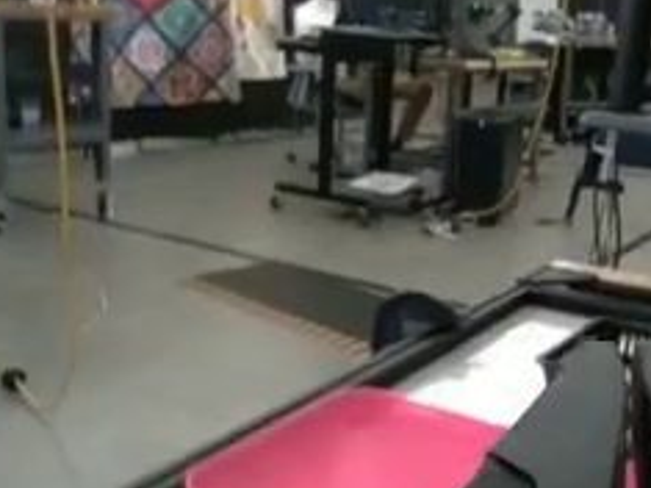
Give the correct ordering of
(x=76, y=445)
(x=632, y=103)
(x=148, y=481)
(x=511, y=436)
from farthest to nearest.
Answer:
(x=76, y=445)
(x=632, y=103)
(x=148, y=481)
(x=511, y=436)

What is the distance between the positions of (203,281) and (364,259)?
68.5cm

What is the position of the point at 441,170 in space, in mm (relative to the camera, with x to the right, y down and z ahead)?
(619, -389, 4743)

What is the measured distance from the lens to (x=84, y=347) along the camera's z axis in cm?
305.9

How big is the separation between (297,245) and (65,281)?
0.958 metres

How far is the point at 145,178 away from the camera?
5.427 m

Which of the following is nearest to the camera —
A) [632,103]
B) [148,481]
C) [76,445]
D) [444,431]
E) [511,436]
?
[511,436]

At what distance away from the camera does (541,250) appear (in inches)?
160.14

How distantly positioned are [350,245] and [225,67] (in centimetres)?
248.0

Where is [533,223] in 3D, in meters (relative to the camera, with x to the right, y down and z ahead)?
(1.067, -0.108, 4.539)

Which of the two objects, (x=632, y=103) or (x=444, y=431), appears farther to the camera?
(x=632, y=103)

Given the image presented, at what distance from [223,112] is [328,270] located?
2727 mm

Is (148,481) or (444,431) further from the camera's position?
(148,481)

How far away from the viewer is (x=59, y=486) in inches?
87.88

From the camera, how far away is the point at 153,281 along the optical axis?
3.698 metres

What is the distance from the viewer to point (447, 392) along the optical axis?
63.3 cm

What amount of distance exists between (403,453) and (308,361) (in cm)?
246.1

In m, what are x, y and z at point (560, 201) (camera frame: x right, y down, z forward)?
(1.322, -0.243, 4.936)

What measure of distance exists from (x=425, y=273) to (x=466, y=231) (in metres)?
0.702

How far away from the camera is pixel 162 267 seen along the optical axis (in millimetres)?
3851

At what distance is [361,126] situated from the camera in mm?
5333

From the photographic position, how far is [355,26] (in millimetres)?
4464
